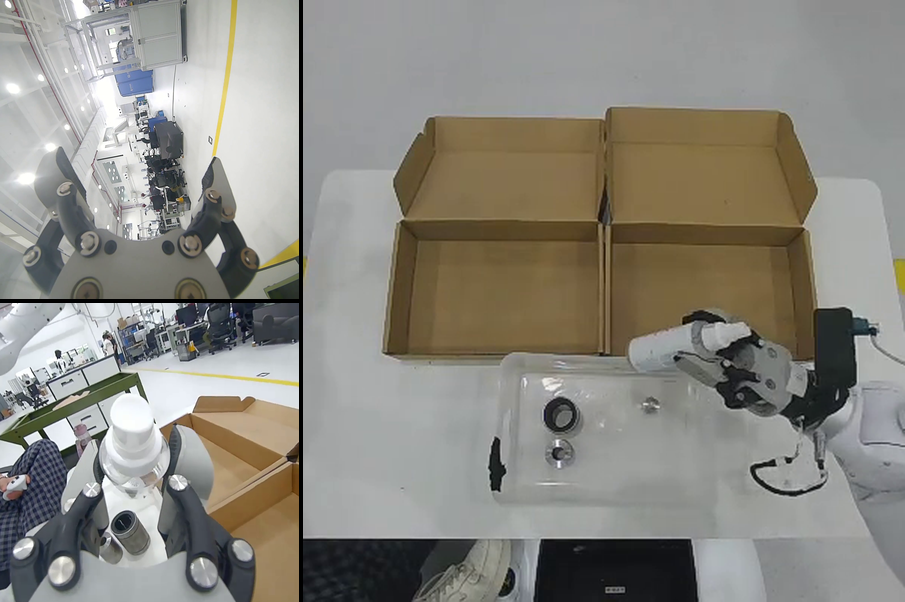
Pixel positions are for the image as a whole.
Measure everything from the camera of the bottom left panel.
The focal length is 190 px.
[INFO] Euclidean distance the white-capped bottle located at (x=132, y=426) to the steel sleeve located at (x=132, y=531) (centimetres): 28.7
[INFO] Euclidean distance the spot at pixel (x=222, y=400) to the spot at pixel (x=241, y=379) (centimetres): 216.7
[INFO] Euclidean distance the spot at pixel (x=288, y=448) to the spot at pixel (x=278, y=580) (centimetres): 21.5
